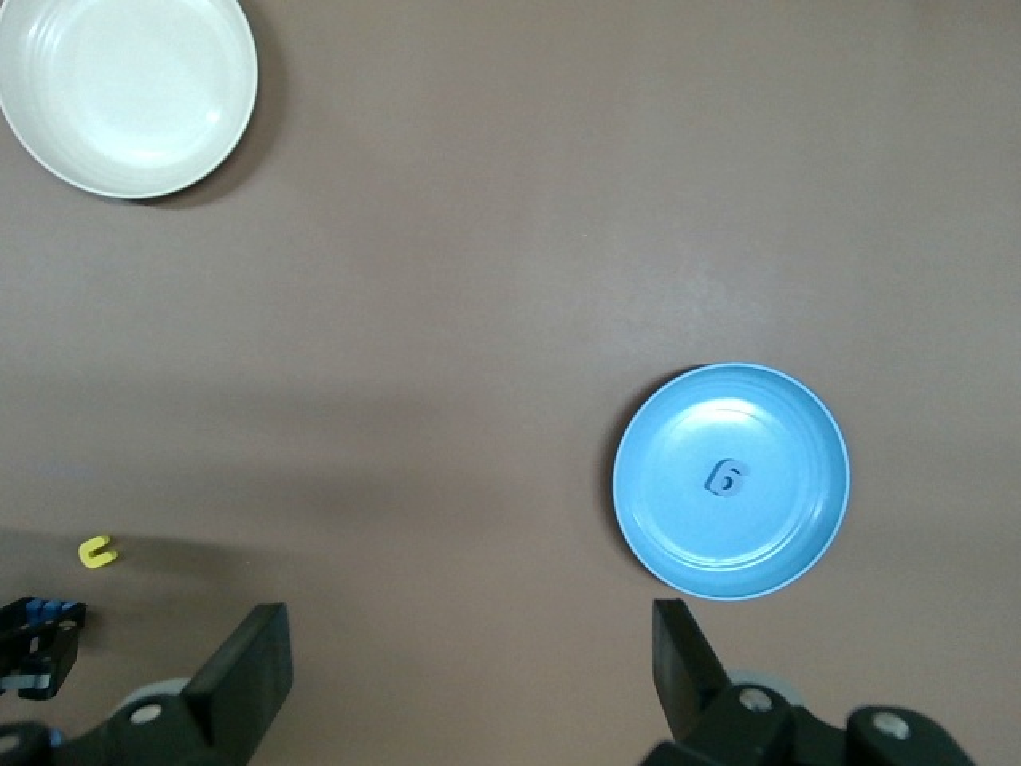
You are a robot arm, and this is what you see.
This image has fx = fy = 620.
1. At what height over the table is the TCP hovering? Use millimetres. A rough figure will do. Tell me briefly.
The drop is 358mm.
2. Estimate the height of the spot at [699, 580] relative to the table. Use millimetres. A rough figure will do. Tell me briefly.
Its height is 17mm.
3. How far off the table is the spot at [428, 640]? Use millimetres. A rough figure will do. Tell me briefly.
Its height is 0mm.
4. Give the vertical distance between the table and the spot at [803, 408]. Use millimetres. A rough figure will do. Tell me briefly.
Its height is 16mm.
